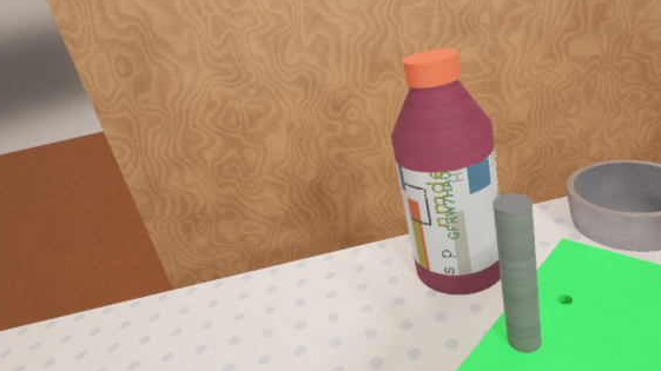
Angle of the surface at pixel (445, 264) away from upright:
0 deg
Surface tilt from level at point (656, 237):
83 deg
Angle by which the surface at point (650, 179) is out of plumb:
5 deg
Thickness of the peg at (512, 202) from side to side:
1.2 cm
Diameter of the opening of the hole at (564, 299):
0.6 cm
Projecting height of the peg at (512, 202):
5.7 cm
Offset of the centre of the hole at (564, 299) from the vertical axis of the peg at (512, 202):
2.6 cm
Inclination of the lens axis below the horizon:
26 deg
